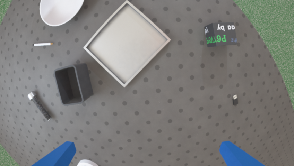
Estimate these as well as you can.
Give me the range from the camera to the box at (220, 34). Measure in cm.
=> Roughly 28 centimetres from the viewpoint.
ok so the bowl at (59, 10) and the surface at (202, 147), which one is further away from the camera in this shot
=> Probably the surface at (202, 147).
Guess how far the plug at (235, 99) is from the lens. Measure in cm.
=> The depth is 36 centimetres.
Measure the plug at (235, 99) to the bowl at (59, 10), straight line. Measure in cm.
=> roughly 58 centimetres
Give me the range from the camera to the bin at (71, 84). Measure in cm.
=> 36 centimetres or so.
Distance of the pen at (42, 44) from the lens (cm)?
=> It's roughly 33 centimetres from the lens.
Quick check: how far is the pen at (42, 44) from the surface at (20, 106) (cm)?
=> I'd say 27 centimetres.
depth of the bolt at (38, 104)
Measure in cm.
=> About 35 centimetres.
